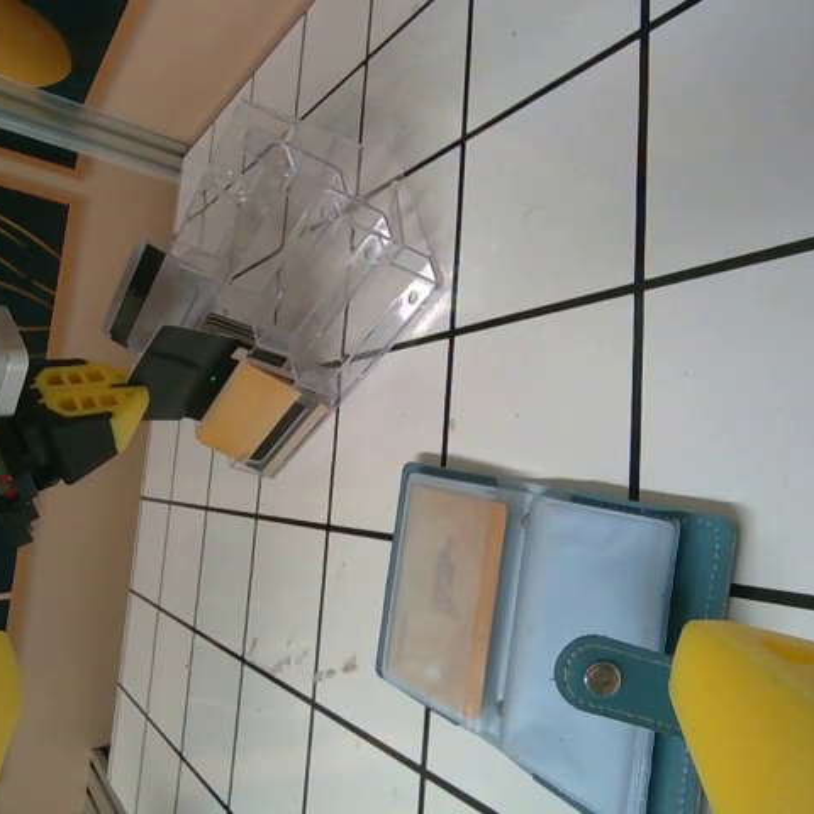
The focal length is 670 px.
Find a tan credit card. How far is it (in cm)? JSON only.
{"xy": [455, 533], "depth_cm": 28.1}
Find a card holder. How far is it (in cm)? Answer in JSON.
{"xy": [613, 575], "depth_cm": 21.7}
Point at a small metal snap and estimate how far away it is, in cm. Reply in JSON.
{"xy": [602, 677], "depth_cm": 18.8}
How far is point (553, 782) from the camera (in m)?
0.224
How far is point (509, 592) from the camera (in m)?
0.256
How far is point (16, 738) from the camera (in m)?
0.729
